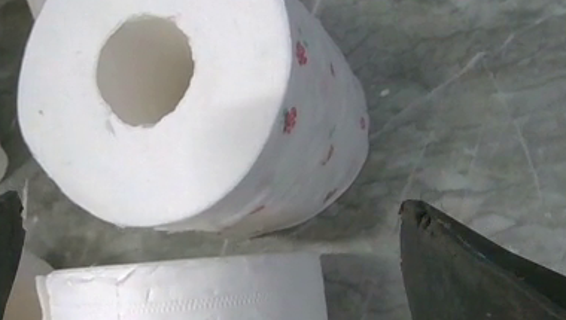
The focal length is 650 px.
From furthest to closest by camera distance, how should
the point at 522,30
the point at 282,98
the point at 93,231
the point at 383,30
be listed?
1. the point at 93,231
2. the point at 383,30
3. the point at 522,30
4. the point at 282,98

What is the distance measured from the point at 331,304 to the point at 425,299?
17.9 cm

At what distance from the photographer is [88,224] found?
356mm

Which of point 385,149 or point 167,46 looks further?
point 385,149

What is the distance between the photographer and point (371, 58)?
0.314m

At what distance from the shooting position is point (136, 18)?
0.226m

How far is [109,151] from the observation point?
22.2cm

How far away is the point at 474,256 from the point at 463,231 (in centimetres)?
1.5

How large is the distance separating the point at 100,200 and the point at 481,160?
167 millimetres

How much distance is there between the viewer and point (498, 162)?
29.1 centimetres

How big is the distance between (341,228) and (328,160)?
0.186ft

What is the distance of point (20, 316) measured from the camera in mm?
294

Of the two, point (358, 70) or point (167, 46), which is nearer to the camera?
point (167, 46)

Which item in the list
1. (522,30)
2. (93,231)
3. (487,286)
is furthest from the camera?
(93,231)

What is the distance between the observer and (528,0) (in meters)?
0.294

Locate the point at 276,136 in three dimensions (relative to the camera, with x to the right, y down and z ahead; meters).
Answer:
(-0.003, -0.008, 0.207)

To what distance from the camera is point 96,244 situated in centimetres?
35.3

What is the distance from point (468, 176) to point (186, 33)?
14.6 centimetres

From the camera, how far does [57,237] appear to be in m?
0.361

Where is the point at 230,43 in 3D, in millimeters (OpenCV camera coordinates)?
(-18, -38, 212)

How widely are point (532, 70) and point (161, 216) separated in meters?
0.178

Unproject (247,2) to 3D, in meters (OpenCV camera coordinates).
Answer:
(-0.012, -0.052, 0.211)

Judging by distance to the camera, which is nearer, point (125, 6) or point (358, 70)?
point (125, 6)
